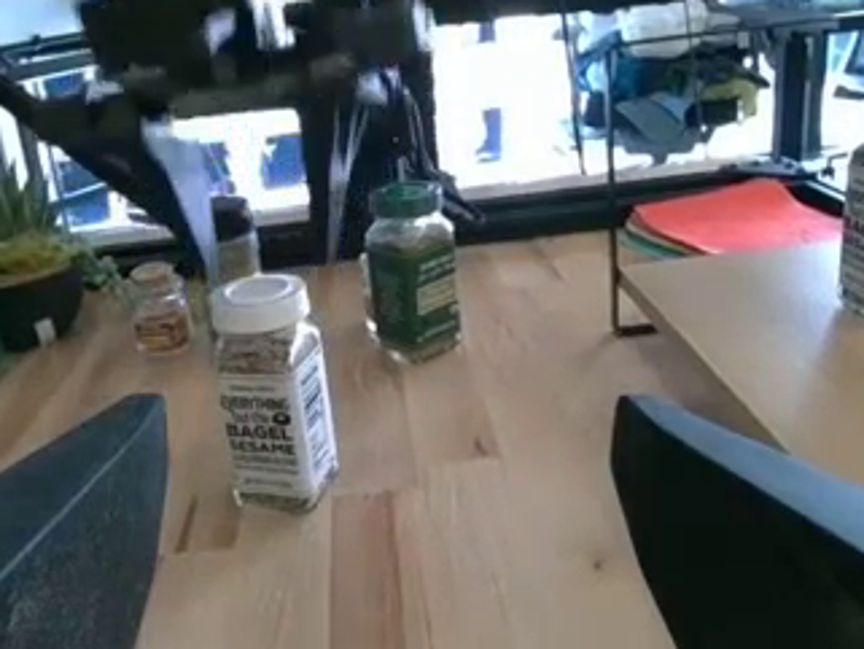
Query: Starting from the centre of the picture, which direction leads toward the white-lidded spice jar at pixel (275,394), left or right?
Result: left
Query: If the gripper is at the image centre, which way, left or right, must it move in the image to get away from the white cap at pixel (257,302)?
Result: right
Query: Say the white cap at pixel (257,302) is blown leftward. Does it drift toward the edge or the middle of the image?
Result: the edge
